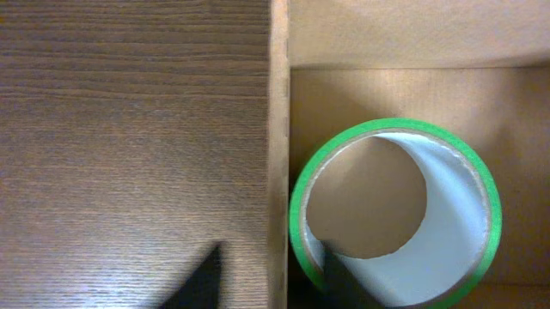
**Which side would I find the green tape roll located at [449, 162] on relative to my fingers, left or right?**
Right

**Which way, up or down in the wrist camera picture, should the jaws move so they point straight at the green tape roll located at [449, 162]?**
Up

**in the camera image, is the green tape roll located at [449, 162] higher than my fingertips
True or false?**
True

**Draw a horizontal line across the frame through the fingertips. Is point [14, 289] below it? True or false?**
True

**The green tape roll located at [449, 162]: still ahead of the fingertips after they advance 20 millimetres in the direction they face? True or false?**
True

